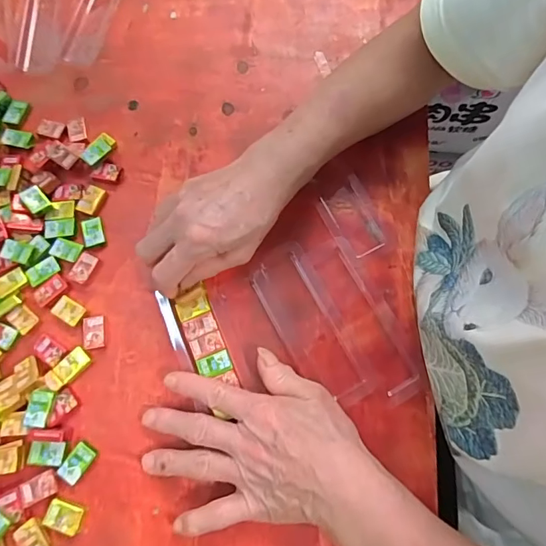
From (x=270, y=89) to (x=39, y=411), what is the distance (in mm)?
342

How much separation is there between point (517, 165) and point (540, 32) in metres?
0.09

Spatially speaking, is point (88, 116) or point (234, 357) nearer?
point (234, 357)

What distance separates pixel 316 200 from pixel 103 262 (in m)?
0.20

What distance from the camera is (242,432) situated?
13.44 inches

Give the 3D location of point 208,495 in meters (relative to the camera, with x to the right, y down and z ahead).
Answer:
(-0.044, 0.158, 0.356)

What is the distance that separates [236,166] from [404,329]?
192 millimetres

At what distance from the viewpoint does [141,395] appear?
382 millimetres

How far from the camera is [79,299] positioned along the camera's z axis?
0.40 m

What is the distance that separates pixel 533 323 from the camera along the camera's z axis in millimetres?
242

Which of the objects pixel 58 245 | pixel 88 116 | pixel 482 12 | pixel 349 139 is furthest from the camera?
pixel 88 116

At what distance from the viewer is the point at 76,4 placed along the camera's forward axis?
0.48 meters

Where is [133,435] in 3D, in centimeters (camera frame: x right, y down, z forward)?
(-10.5, 12.0, 37.5)

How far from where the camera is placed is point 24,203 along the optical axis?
1.335 feet

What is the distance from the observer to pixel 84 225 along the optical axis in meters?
0.41

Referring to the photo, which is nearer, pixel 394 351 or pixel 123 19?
pixel 394 351

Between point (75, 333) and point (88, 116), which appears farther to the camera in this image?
point (88, 116)

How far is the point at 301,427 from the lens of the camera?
0.33 m

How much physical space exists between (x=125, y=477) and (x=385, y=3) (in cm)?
51.2

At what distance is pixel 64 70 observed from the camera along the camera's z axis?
0.46 meters

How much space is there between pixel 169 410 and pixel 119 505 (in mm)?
75

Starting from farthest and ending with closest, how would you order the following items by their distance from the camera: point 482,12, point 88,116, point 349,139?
1. point 88,116
2. point 349,139
3. point 482,12

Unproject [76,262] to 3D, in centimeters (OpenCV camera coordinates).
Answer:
(-16.6, -1.3, 40.3)
